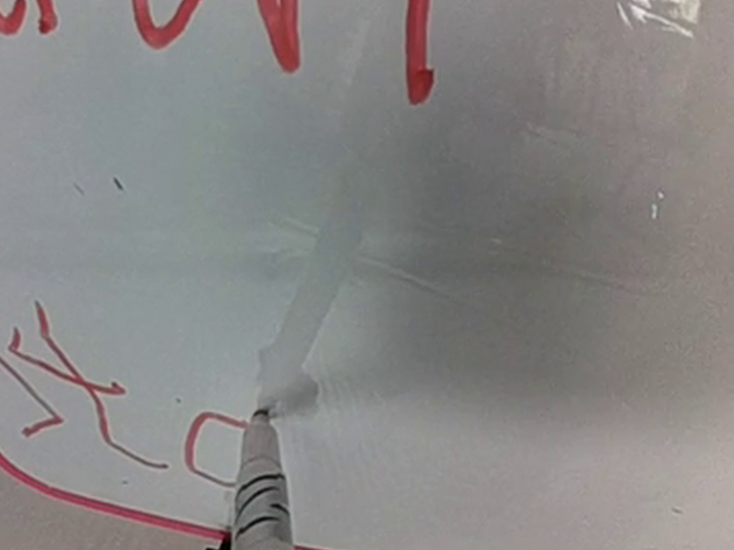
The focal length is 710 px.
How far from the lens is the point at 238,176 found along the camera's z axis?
0.114 m

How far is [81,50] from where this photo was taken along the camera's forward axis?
0.100m

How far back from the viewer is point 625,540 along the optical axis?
186 millimetres

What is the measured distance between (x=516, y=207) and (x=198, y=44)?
5.5 centimetres

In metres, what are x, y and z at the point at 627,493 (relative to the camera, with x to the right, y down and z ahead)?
(0.066, 0.055, 0.166)

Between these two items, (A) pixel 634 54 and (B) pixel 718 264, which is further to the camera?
(B) pixel 718 264

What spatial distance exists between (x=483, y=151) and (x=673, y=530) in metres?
0.135

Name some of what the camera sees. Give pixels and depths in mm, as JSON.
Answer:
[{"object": "white marker", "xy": [260, 532], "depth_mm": 105}]

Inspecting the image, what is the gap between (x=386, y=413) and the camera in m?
0.156

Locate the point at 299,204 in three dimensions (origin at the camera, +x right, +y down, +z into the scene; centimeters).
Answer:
(-1.1, -1.2, 11.7)

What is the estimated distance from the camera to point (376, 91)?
10.0cm

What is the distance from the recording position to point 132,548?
0.241 m

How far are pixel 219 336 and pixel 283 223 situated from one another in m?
0.037

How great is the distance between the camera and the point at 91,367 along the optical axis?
0.533ft

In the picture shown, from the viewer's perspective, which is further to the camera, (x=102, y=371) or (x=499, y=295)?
(x=102, y=371)

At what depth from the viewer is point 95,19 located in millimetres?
96

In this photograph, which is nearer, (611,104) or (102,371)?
(611,104)
